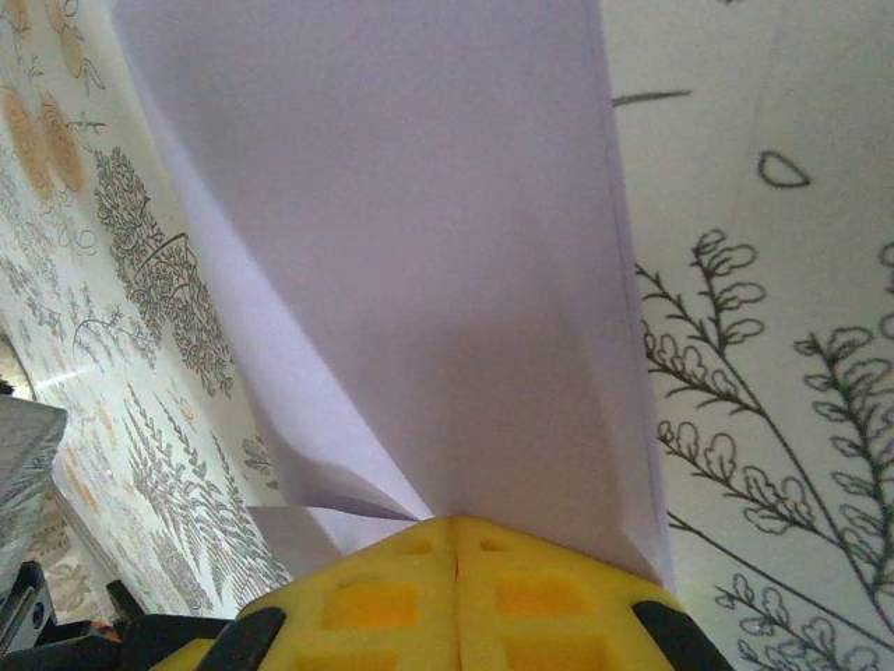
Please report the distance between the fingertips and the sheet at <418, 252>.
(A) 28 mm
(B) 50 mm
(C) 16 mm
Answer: B
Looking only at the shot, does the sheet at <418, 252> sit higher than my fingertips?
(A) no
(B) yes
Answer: B
